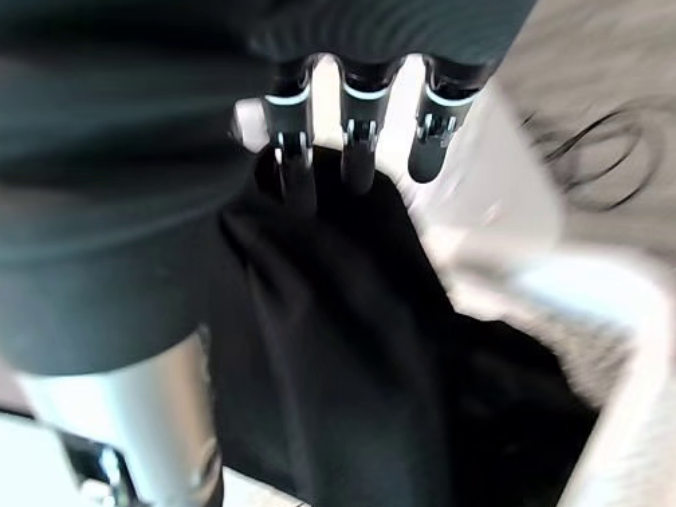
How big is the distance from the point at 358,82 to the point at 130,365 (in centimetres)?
9.7

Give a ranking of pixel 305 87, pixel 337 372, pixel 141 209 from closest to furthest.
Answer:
pixel 141 209 → pixel 305 87 → pixel 337 372

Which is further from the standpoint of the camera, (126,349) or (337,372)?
(337,372)

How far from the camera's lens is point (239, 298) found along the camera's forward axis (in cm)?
22.3

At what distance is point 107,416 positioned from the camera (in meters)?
0.082

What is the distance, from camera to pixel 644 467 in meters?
0.207

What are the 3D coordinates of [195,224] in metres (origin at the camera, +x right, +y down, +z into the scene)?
(-0.025, -0.005, 0.070)

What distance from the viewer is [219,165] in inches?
2.66

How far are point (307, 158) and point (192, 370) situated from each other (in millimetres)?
87

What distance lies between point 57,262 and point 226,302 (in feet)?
0.539

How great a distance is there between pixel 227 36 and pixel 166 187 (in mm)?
23

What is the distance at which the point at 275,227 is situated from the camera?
227 mm

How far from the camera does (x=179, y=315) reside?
0.261ft

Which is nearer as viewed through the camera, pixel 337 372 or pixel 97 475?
pixel 97 475

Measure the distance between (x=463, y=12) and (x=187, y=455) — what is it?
0.361 ft

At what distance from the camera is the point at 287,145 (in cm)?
13.7

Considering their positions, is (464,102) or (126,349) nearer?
(126,349)

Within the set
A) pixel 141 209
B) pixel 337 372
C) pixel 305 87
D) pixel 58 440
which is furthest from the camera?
pixel 337 372

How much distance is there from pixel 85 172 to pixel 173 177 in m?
0.011

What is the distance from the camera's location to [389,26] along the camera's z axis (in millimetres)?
68

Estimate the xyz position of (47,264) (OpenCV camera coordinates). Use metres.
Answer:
(-0.044, 0.002, 0.062)

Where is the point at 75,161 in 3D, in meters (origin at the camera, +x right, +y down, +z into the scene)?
(-0.035, -0.012, 0.056)

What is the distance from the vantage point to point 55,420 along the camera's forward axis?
8.1 cm
